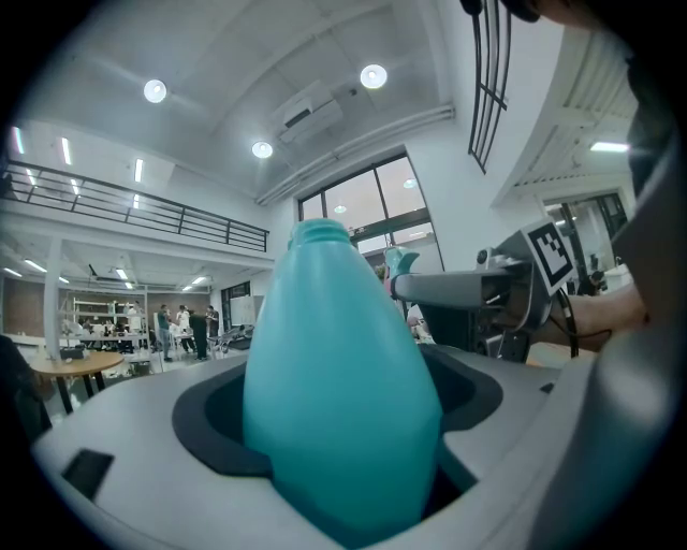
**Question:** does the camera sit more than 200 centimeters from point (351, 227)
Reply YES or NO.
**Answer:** YES

